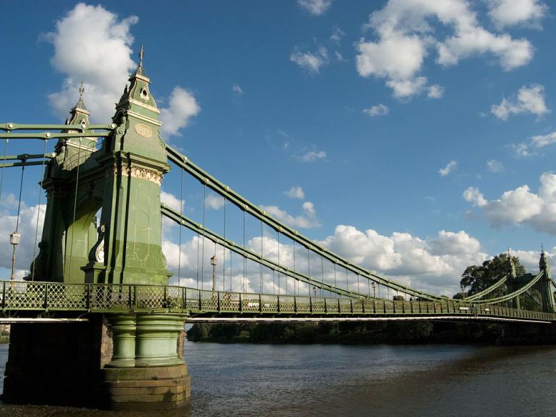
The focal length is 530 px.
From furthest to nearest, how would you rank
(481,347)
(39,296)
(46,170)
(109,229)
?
(481,347)
(46,170)
(109,229)
(39,296)

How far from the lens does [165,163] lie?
80.8 feet

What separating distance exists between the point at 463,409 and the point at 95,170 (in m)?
19.6

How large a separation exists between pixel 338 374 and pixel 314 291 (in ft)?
20.0

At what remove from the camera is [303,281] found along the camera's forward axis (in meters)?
34.7

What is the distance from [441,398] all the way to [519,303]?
58.5 m

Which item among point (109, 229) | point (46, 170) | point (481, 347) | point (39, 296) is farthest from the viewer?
point (481, 347)

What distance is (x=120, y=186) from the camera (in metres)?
23.2

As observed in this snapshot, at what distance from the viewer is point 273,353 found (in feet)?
226

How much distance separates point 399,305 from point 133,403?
23.5 m

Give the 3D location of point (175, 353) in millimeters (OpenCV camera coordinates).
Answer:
(-4149, 5861, 21480)

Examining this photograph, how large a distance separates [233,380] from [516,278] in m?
58.4

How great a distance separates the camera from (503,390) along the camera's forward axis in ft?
87.7

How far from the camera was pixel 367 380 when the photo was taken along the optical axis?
31.8 meters

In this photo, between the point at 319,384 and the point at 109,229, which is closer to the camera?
the point at 109,229

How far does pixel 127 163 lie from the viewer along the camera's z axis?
2349cm

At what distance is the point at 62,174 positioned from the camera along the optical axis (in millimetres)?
27736

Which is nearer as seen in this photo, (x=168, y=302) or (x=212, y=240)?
(x=168, y=302)

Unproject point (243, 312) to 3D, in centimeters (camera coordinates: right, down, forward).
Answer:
(-163, 497, 2543)

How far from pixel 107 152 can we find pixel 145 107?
2.83 meters

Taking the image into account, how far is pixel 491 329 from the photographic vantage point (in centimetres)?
7699

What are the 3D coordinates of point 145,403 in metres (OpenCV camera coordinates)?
(-4.83, 7.14, 19.48)

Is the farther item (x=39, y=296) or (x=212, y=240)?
(x=212, y=240)
